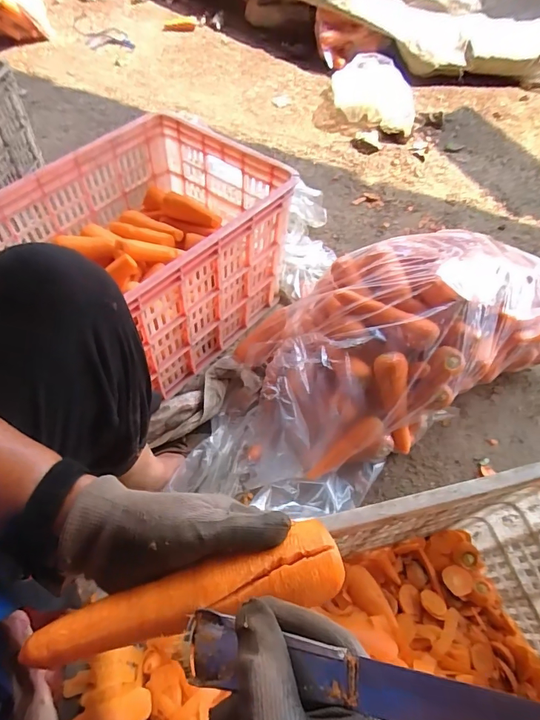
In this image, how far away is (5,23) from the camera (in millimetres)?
1537

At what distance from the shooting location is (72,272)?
1.146ft

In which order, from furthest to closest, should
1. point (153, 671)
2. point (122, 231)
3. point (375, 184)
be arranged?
point (375, 184)
point (122, 231)
point (153, 671)

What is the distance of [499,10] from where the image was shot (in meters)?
1.49

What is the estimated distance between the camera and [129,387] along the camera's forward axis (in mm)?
413

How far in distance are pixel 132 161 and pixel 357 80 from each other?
97.2 cm

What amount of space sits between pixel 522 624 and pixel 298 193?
34.76 inches

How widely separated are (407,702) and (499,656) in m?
0.50

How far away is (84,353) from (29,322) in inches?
1.89

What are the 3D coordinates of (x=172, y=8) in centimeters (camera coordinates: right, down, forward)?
(-41.9, -141.7, 186.1)

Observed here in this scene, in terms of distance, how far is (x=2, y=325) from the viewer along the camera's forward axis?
32.1 centimetres

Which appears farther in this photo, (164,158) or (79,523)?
(164,158)

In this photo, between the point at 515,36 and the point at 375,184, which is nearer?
the point at 375,184

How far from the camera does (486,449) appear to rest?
77.3 centimetres

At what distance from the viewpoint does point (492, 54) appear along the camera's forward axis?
1455 mm

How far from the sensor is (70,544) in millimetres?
244

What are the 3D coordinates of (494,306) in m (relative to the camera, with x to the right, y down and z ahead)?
(0.340, -0.074, 0.698)

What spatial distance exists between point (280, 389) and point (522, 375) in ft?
1.72

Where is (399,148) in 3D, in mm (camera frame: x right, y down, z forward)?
(354, -584, 1308)

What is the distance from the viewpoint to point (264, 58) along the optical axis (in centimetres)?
160.4

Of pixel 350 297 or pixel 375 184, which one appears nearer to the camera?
pixel 350 297

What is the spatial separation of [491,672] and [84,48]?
2062mm

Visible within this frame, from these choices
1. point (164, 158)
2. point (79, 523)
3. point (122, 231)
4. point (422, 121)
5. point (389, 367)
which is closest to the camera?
point (79, 523)
